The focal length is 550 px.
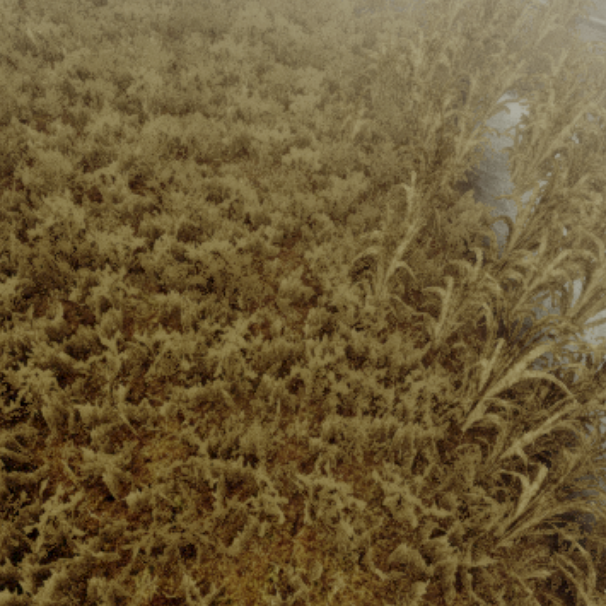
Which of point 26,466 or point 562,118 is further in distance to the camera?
point 562,118

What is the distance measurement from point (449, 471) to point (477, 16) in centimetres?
773

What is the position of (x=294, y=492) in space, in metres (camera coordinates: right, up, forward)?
(-0.03, -1.53, 4.83)

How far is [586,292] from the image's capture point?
5691 mm

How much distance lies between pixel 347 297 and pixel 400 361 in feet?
2.69

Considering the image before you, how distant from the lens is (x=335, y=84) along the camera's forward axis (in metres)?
8.62

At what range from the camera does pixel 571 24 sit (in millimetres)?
9585

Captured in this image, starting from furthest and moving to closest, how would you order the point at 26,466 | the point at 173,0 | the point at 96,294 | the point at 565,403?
the point at 173,0, the point at 96,294, the point at 26,466, the point at 565,403

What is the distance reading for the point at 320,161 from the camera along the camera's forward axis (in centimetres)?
737

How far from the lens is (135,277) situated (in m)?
6.15

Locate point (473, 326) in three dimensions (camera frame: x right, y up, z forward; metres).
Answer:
(1.98, -0.26, 6.13)

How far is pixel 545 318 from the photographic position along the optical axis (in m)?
3.80

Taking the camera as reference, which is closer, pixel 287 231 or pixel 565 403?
pixel 565 403

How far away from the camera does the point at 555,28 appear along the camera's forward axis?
8.88 m

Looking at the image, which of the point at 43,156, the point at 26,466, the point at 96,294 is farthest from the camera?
the point at 43,156

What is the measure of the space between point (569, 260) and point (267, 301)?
327 cm

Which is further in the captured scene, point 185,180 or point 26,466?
point 185,180

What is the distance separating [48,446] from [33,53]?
6.42 meters

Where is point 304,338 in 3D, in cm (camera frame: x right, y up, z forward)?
(6, -35, 591)

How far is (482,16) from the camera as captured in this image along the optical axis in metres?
8.45

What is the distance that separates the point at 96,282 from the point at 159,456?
197 centimetres

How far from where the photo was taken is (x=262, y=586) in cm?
458

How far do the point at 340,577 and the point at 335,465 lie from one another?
0.85 m
